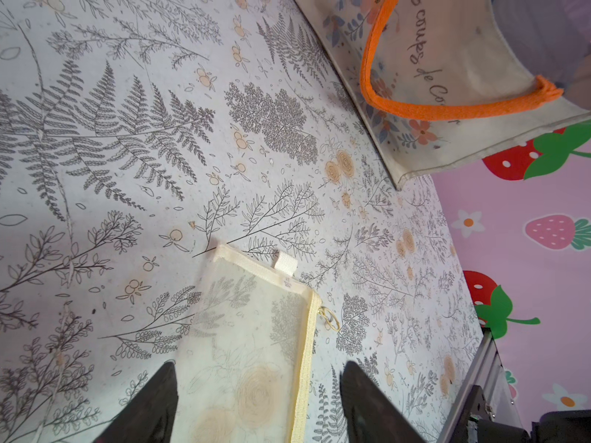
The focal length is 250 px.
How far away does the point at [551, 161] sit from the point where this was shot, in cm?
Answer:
53.6
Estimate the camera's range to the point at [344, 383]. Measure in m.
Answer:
0.090
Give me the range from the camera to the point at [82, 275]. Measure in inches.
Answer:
4.8
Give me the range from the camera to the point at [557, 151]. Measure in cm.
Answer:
53.1
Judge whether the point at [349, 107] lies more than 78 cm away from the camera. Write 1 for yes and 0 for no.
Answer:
0
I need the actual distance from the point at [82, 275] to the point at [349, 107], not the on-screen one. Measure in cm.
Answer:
40.0
